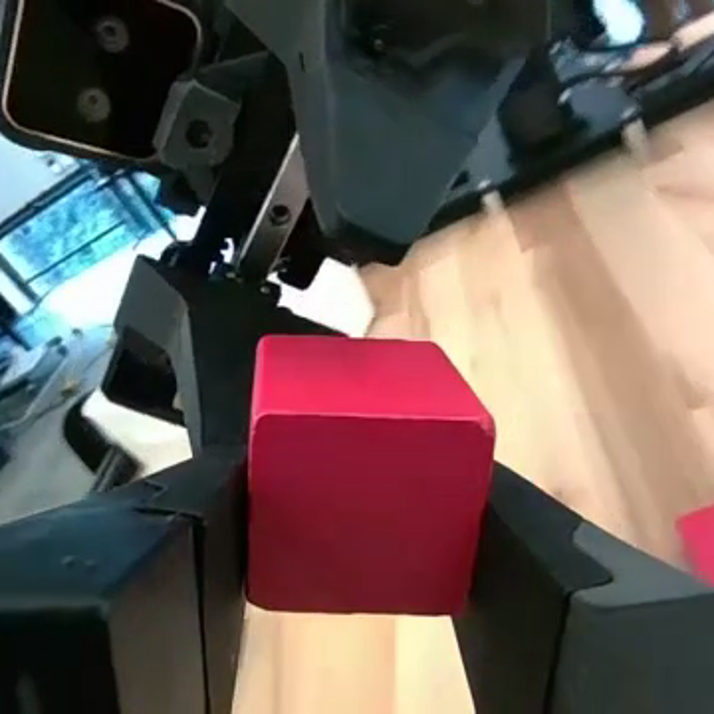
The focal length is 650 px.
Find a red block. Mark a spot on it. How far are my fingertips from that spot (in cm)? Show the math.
Where the fingertips would meet: pixel (337, 475), depth ~ 11.0 cm
Red block: pixel (371, 425), depth ~ 7.9 cm
Forward = object depth - fingertip depth = 7.9 - 11.0 = -3.1 cm
Right of the fingertips ~ 0.1 cm
Down from the fingertips ~ -1.1 cm
Distance = sqrt(forward**2 + right**2 + down**2) = sqrt((-3.1)**2 + 0.1**2 + (-1.1)**2) = 3.3 cm
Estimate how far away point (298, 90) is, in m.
0.112
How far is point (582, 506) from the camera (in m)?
0.258
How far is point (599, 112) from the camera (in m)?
0.486
